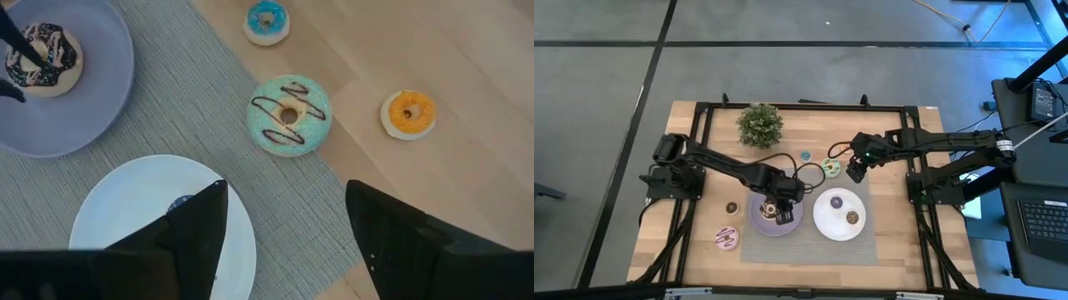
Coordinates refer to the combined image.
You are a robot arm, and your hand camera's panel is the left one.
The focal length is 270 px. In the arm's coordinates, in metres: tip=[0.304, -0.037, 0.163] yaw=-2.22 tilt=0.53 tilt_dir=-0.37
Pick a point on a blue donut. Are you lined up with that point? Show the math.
Blue donut: pixel (265, 21)
Spot straight below the gripper: (304, 193)
Error right in the picture ≈ -0.037 m
Error up in the picture ≈ 0.183 m
Picture right, in the arm's axes = (cos(yaw), sin(yaw)) = (cos(-2.22), sin(-2.22)) = (-0.605, -0.797)
Picture up, in the arm's axes = (-sin(yaw), cos(yaw)) = (0.797, -0.605)
Move = error right × picture right + error up × picture up = -0.037 × (-0.605, -0.797) + 0.183 × (0.797, -0.605) = (0.168, -0.081) m
New position = tip + move = (0.304, -0.037) + (0.168, -0.081) = (0.472, -0.118) m
Distance to move = √(0.168² + (-0.081)²) = 0.187 m
Lined up (within 0.02 m)? 0.187 ≥ 0.02, so no
